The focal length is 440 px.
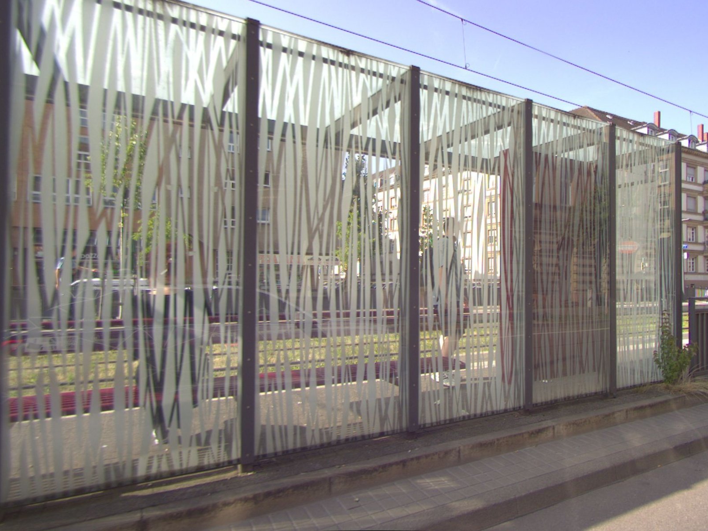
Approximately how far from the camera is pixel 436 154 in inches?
125

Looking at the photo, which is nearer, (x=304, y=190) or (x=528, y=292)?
(x=304, y=190)

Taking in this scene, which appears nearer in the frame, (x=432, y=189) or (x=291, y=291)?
(x=291, y=291)

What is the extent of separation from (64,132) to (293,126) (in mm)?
1232

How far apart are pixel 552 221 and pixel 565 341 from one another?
3.73ft

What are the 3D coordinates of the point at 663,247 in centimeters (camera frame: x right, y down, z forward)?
(351, -20, 476)

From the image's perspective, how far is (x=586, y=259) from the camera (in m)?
4.35

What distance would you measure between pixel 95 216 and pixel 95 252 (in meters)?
0.17

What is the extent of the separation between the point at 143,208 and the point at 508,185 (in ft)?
9.29

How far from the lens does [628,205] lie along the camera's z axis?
14.3ft

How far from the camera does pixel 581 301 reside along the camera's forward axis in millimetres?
4258

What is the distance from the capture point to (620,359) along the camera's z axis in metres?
4.47

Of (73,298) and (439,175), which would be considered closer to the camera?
(73,298)

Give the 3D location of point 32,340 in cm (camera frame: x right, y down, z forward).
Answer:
(-667, 150, 941)

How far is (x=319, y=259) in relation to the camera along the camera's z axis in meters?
3.00

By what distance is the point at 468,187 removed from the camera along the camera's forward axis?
3.50 m

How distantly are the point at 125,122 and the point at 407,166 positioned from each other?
5.93 ft

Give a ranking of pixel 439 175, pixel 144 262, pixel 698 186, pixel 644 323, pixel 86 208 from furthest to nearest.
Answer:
1. pixel 698 186
2. pixel 644 323
3. pixel 439 175
4. pixel 144 262
5. pixel 86 208

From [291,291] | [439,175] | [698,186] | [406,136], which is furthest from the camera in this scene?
[698,186]

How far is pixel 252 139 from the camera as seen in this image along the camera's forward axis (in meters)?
2.74

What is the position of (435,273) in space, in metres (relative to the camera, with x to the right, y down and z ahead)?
(0.71, 0.07, 3.77)

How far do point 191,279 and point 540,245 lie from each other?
3.06 m

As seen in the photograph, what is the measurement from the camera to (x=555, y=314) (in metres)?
4.13
